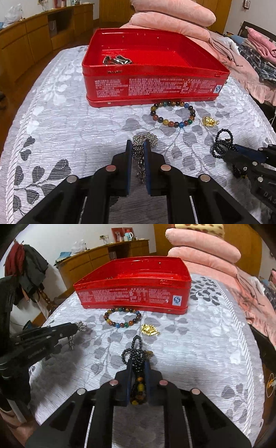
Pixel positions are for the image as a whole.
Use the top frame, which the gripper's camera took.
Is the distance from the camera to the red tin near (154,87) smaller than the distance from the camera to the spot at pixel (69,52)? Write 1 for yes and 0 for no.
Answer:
1
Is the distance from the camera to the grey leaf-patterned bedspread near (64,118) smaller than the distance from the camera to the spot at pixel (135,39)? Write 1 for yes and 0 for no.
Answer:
1
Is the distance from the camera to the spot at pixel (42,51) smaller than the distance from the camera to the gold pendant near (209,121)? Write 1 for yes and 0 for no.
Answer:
0
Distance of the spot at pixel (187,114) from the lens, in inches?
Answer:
Close to 7.6 in.
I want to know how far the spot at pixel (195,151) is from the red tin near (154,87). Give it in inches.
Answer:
Roughly 4.1 in in a straight line.
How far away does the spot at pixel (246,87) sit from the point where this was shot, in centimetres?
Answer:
Maybe 73.3 cm.
